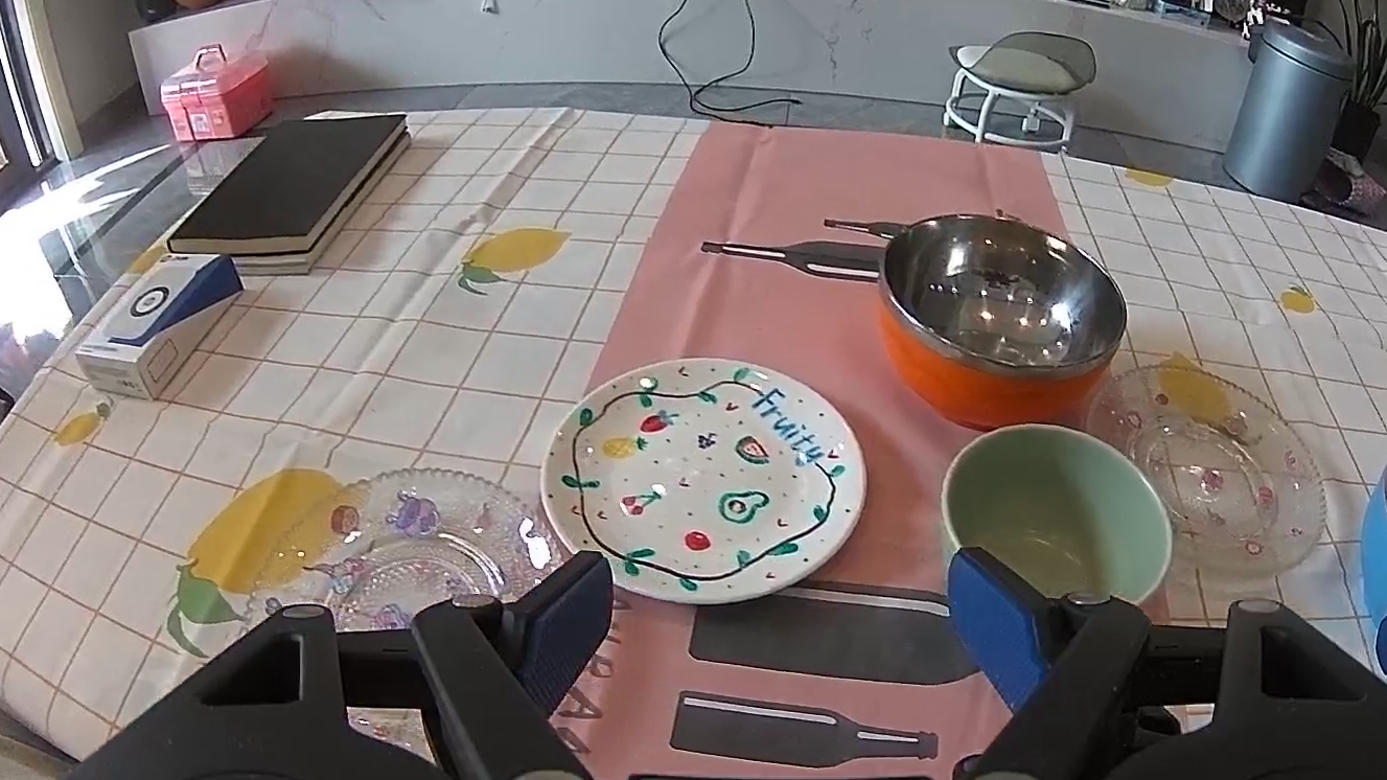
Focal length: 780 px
Starting at the green ceramic bowl at (1045, 499) in the picture, would you move down or up to reach the orange steel-lined bowl at (998, 319)? Answer: up
The white fruit plate at (714, 480) doesn't move. Which way, right or left, does the orange steel-lined bowl at (998, 319) need to travel in the image to reach it? Answer: left
Which side of the image would the white fruit plate at (714, 480) move toward on its way to the green ceramic bowl at (1045, 499), the left or the right? Answer: right
